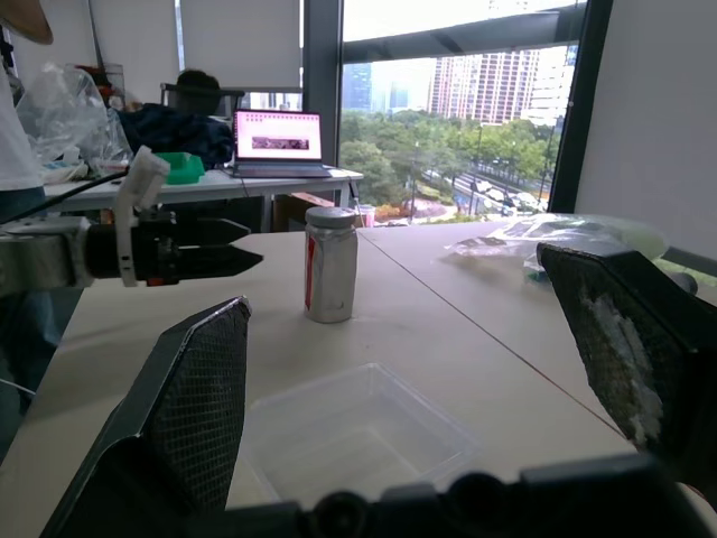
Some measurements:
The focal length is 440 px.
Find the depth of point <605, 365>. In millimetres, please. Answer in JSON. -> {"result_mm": 77}
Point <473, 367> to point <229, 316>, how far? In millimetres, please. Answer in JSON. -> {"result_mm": 347}
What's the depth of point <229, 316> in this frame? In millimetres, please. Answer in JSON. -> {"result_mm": 93}
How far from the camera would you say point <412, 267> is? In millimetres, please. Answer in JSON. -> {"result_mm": 625}
